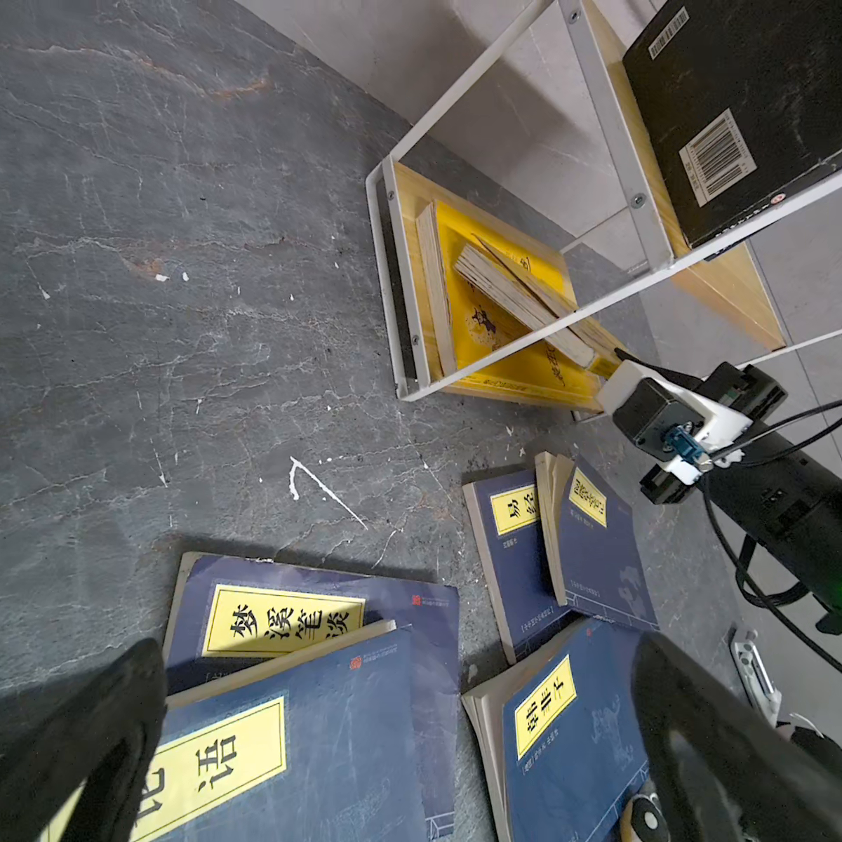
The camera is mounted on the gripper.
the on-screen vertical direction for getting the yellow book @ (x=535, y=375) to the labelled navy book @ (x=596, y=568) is down
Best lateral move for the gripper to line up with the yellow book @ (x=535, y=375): right.
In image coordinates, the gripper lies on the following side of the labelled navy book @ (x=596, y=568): left.
